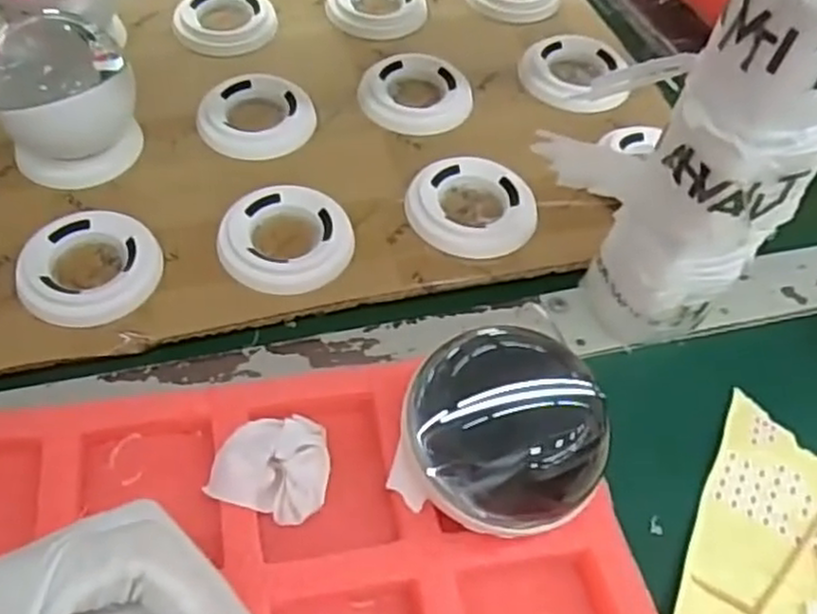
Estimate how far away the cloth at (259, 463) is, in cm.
30.0
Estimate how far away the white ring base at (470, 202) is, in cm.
41.4
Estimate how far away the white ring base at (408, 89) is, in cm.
47.4
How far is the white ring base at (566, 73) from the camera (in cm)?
48.7
